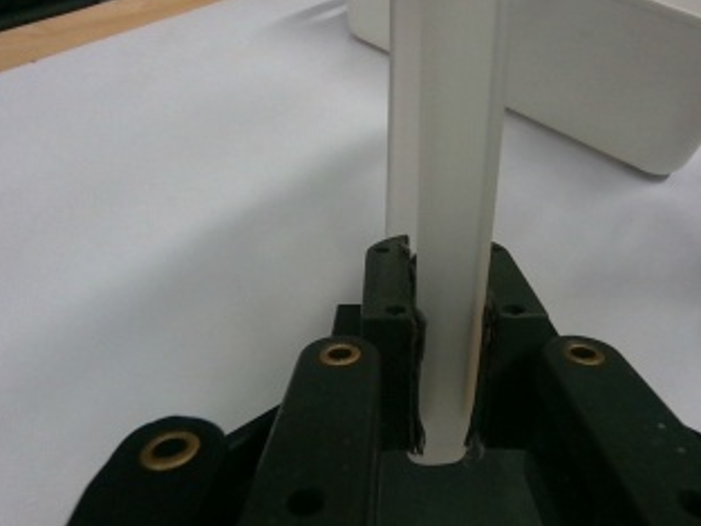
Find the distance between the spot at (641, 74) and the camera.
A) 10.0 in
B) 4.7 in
A) 10.0 in
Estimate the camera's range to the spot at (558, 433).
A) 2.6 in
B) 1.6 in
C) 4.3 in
A) 2.6 in
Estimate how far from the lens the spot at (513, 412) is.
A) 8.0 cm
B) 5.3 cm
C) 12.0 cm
A) 8.0 cm
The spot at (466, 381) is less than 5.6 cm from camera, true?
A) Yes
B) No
B) No
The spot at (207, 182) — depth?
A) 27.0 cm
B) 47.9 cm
A) 27.0 cm
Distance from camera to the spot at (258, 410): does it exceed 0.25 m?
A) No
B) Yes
A) No
